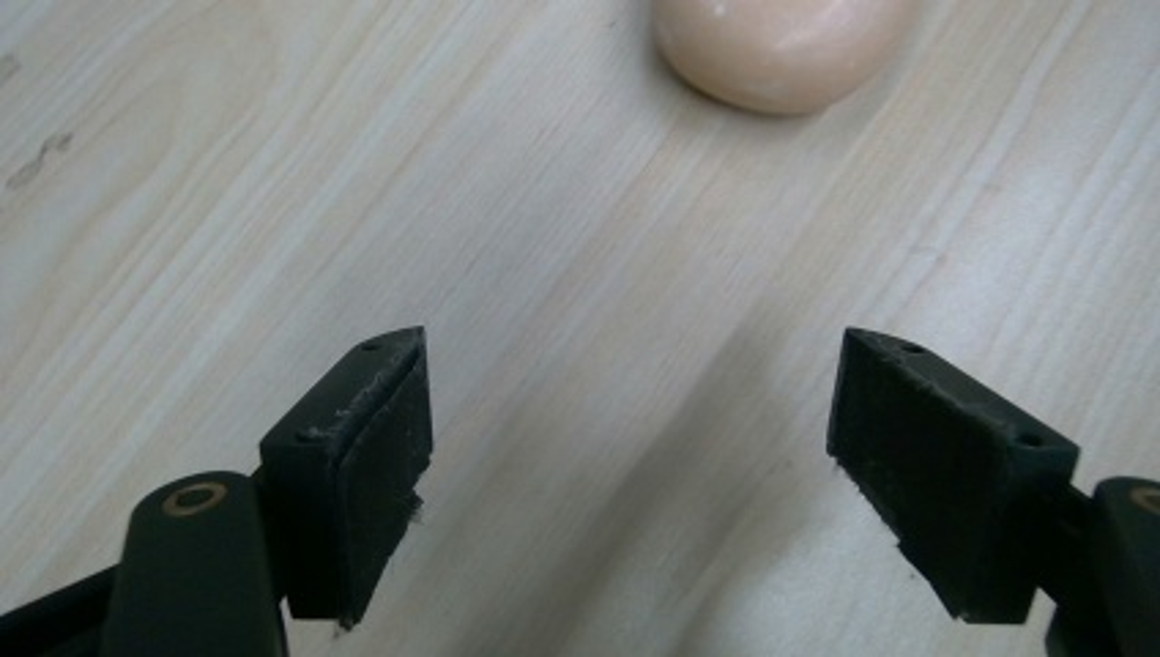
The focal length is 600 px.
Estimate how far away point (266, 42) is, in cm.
14.6
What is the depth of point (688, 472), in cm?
12.5
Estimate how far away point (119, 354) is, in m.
0.133
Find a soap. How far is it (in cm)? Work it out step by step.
Pixel: (778, 56)
Edge pixels: (663, 57), (890, 57)
Size in pixels = 890 - 663 = 227 px
True size: about 4.8 cm
Distance = focal length * true size / size in pixels = 600 * 4.8 / 227 = 12.7 cm
